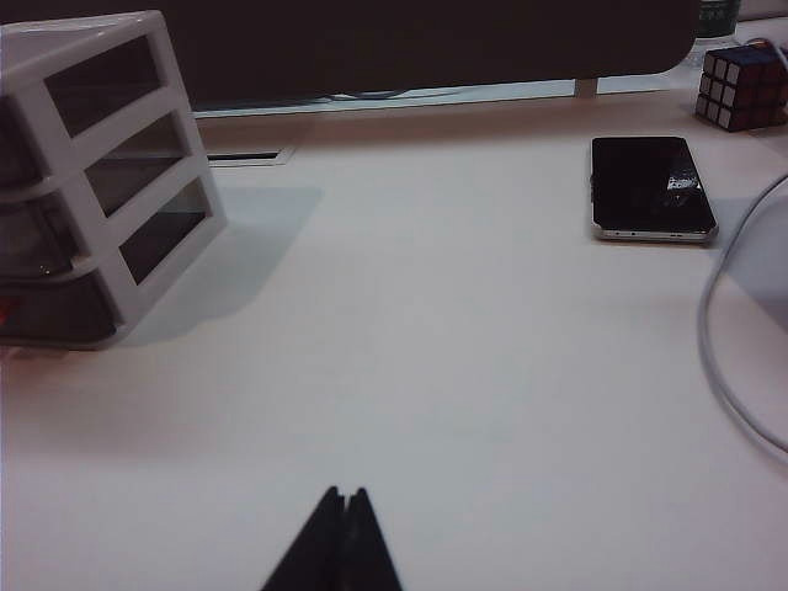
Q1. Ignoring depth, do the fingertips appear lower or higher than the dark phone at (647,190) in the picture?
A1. lower

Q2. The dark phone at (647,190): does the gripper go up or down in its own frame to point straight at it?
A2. down

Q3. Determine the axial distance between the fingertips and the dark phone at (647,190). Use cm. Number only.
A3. 32.9

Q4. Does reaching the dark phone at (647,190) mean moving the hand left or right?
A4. right

